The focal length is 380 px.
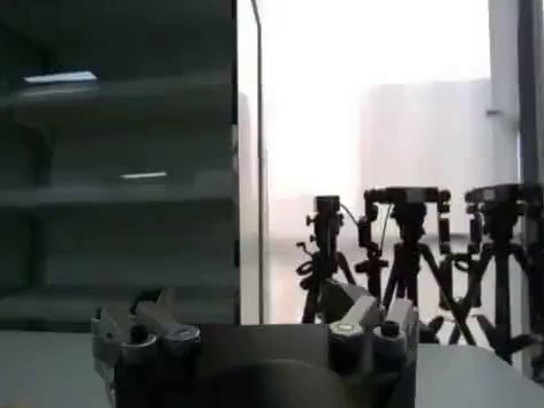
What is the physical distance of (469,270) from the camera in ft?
4.287

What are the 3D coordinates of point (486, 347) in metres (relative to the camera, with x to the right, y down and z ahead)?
(0.708, 0.475, 1.301)

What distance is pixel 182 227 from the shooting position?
1459 mm

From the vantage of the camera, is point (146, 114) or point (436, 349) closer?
point (436, 349)

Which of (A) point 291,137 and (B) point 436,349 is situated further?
(A) point 291,137

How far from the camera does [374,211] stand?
46.52 inches

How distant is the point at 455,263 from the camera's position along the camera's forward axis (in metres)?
1.313

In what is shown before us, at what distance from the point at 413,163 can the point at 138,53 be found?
1211 mm

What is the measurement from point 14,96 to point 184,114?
588 mm

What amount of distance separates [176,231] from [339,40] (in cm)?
104.1

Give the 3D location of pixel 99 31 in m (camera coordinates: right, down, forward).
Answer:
(-0.708, -0.707, 1.521)

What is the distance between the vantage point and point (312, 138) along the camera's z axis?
1.619 metres

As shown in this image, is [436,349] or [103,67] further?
[103,67]

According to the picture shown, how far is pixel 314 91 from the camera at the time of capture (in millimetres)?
1633

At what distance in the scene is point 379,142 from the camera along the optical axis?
1615 millimetres

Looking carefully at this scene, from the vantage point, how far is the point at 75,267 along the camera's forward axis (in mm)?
1487

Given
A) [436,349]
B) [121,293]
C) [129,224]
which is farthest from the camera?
[129,224]

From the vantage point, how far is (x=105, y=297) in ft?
4.074

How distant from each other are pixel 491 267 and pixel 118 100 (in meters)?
1.316

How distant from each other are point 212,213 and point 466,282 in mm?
927

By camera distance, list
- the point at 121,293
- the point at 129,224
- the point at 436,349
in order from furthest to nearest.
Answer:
the point at 129,224 > the point at 121,293 > the point at 436,349

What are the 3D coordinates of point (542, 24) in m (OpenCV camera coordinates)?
(1.060, -0.704, 1.590)

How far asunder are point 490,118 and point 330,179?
2.244 feet
